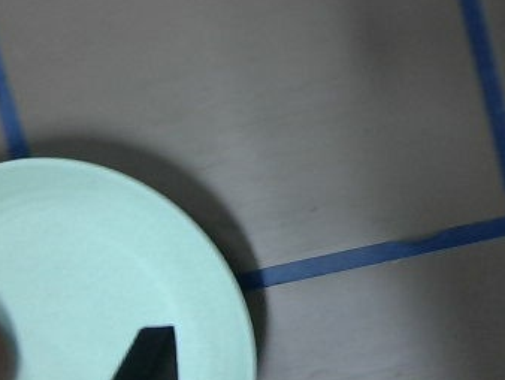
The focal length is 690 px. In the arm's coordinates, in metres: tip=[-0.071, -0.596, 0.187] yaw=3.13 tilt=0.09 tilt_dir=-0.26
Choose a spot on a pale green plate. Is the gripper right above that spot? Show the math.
Pale green plate: at (64, 247)
Where the gripper would land: (388, 175)
Error right in the picture ≈ -0.168 m
Error up in the picture ≈ -0.040 m
Picture right, in the arm's axes = (cos(yaw), sin(yaw)) = (cos(3.13), sin(3.13)) = (-1.000, 0.012)
Picture up, in the arm's axes = (-sin(yaw), cos(yaw)) = (-0.012, -1.000)
Move = error right * picture right + error up * picture up = -0.168 * (-1.000, 0.012) + (-0.040) * (-0.012, -1.000) = (0.168, 0.038) m
Target = tip + move = (-0.071, -0.596) + (0.168, 0.038) = (0.097, -0.558) m
Length of the move = sqrt(0.168^2 + 0.038^2) = 0.172 m
Lined up (within 0.02 m)? 0.172 >= 0.02, so no
